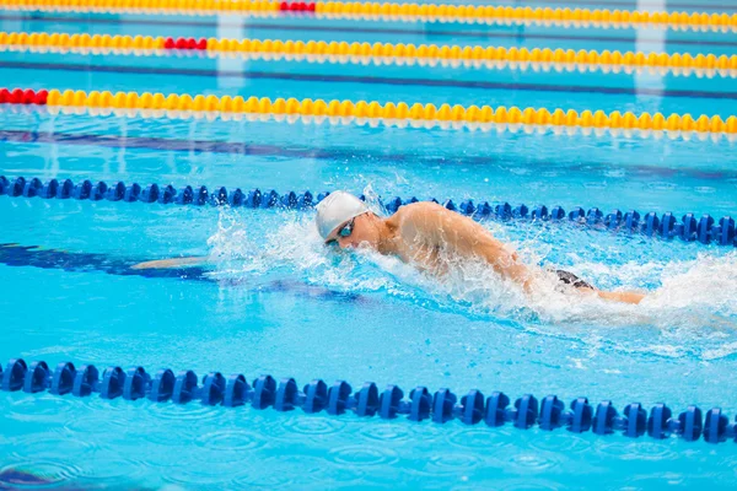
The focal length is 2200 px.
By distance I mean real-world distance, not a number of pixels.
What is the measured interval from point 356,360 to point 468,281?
902 mm

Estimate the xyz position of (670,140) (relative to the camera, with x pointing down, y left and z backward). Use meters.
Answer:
(-0.66, -1.90, -13.83)

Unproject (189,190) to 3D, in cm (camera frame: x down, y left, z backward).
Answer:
(-27, 89, -1094)

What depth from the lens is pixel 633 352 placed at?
24.3ft

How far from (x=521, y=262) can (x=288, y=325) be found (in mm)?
896

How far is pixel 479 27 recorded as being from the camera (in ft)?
69.5

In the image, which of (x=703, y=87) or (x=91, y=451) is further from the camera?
(x=703, y=87)

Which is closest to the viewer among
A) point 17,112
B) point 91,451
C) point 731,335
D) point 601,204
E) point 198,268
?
point 91,451

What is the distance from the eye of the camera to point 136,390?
261 inches

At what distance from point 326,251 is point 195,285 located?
560 mm

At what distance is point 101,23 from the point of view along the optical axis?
21.0 metres

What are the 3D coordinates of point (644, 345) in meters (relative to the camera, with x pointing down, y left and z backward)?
(0.34, -0.94, -7.52)

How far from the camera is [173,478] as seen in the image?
577 cm

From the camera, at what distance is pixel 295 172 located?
11969mm

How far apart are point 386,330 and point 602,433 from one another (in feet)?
5.81

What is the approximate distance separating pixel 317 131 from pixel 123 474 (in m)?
8.23

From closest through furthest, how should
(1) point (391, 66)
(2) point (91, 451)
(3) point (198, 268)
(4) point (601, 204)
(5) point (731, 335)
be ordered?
(2) point (91, 451) < (5) point (731, 335) < (3) point (198, 268) < (4) point (601, 204) < (1) point (391, 66)

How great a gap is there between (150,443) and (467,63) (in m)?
12.4

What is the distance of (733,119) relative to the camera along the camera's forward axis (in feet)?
46.3

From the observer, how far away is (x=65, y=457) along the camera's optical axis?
6000mm

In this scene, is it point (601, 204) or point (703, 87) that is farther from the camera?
point (703, 87)

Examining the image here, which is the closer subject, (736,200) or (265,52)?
(736,200)

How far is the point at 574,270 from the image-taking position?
9016 mm
